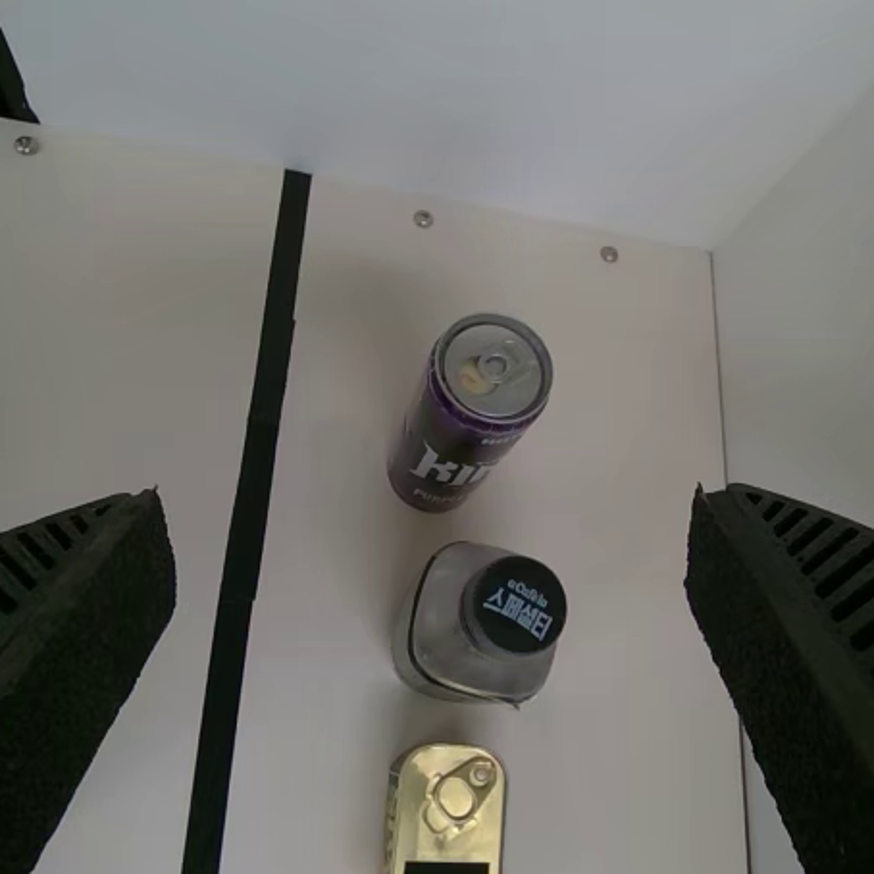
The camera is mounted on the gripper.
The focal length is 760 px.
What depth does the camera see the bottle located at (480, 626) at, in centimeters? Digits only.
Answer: 28.7
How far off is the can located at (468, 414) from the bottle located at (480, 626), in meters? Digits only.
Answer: 0.095
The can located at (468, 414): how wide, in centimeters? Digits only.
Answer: 5.1
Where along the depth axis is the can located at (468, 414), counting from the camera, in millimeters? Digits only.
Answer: 332
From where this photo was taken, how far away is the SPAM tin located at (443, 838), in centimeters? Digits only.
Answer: 37.0
